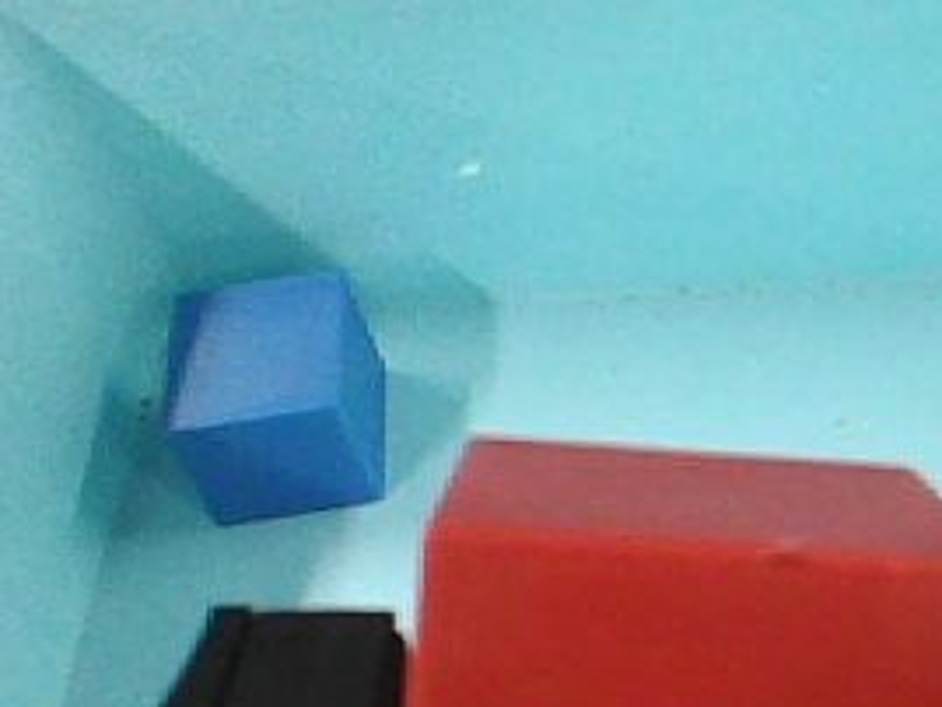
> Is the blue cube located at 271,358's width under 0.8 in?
no
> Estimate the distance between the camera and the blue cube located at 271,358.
Depth: 13.0 in.
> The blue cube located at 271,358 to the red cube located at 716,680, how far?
9.7 in
